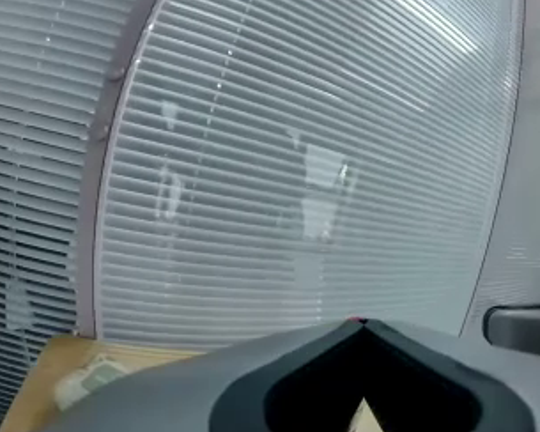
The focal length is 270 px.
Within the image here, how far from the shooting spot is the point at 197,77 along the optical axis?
447 mm

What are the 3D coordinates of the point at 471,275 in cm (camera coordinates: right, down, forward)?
(64.7, 21.7, 70.6)

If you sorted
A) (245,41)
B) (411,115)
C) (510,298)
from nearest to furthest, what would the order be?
(245,41) < (411,115) < (510,298)

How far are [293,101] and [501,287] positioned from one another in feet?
3.406

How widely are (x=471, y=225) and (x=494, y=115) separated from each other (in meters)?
0.374

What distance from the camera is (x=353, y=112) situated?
516 mm

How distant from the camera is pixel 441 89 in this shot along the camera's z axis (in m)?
0.545

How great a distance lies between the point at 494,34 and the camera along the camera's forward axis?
54.1 centimetres

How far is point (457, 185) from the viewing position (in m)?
0.615

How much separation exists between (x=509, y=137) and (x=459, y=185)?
31.7 cm

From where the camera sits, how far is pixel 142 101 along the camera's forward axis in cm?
43.9

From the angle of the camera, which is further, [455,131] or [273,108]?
[455,131]

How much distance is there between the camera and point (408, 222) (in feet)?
1.971

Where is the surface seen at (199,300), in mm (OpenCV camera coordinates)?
(-141, 162, 536)

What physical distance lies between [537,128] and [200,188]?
1.195 meters

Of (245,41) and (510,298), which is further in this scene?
(510,298)

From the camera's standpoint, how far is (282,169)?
51.4 cm

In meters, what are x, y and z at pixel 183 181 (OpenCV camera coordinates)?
(-0.153, -0.058, 0.483)

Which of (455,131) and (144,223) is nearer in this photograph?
(144,223)

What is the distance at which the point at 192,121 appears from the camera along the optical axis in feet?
1.520

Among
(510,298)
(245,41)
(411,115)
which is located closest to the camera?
(245,41)

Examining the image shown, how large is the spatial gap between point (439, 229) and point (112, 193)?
754 mm

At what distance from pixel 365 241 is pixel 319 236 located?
0.117 meters
